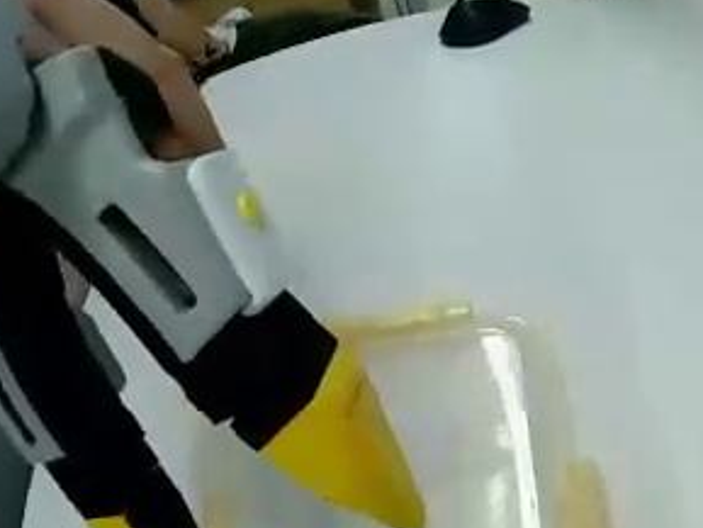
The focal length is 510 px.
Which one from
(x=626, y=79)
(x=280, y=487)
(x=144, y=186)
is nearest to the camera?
(x=144, y=186)

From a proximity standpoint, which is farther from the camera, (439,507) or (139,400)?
(139,400)

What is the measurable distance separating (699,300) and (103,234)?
25.1 centimetres

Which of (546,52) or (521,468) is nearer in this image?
(521,468)

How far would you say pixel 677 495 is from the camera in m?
0.158

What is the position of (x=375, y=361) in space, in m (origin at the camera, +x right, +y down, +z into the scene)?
(0.012, 0.049, 0.255)

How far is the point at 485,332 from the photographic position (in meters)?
0.244

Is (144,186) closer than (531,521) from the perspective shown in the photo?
Yes

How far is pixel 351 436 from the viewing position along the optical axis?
0.107 metres

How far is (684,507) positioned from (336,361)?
0.515 ft

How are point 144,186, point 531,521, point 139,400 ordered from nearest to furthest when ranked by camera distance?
point 144,186
point 531,521
point 139,400

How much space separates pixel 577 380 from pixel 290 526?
14.8 centimetres

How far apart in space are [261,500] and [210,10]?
1.733 meters

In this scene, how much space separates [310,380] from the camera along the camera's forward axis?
0.106 meters

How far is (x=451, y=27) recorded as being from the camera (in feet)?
1.533

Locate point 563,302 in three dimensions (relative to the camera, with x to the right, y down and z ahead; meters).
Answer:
(0.105, 0.018, 0.239)

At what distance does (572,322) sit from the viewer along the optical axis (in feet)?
0.753

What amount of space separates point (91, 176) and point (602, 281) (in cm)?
23.4

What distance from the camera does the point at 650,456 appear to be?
17.3 centimetres

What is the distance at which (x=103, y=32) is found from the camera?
107 mm

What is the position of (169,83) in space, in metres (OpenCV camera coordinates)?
(-0.045, -0.043, 0.112)

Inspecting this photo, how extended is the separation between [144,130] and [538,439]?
7.40 inches

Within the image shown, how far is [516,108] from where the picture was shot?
367 millimetres
